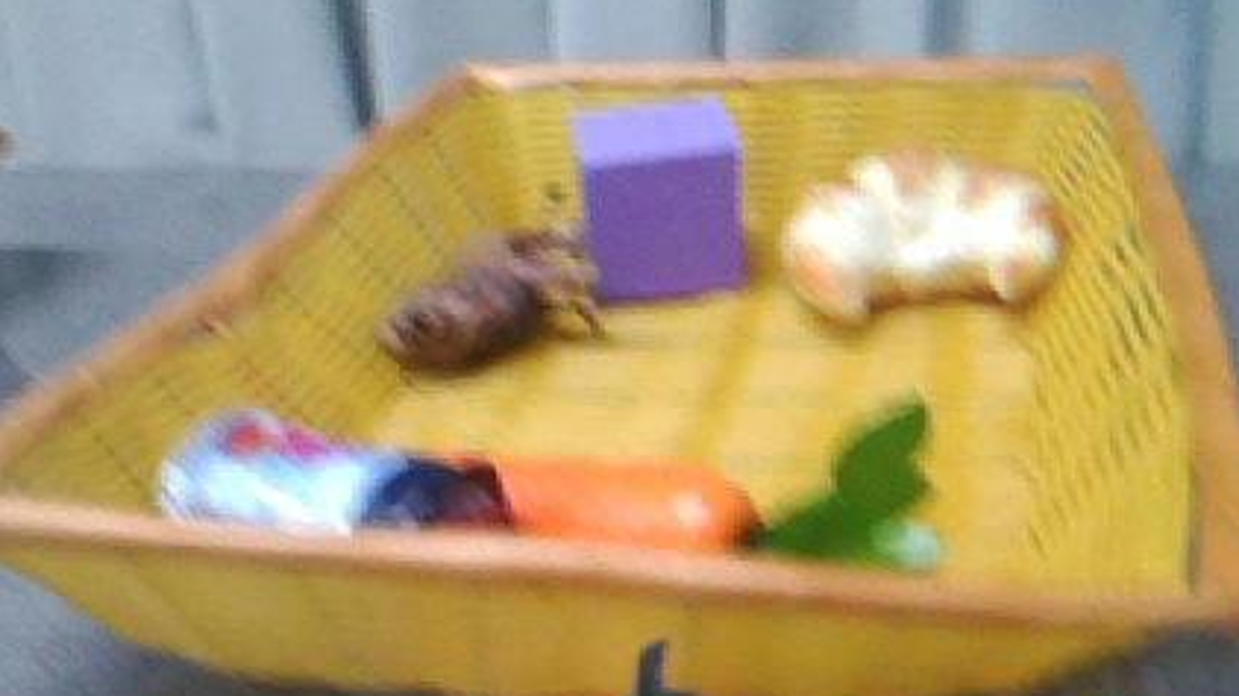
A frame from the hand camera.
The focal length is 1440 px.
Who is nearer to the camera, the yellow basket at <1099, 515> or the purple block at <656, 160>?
The yellow basket.
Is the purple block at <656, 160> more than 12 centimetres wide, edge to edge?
No.
